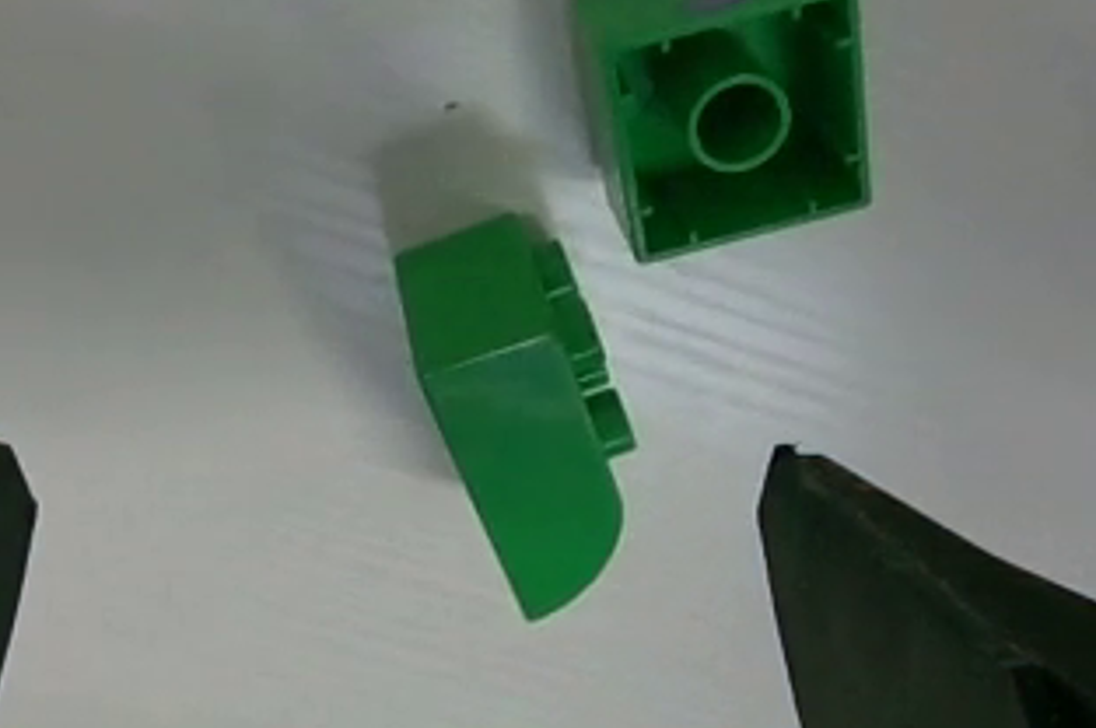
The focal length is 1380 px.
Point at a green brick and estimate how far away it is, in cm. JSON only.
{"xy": [723, 75], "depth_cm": 16.7}
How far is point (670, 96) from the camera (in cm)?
17.2
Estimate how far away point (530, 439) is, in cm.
17.9
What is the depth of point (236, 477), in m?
0.21
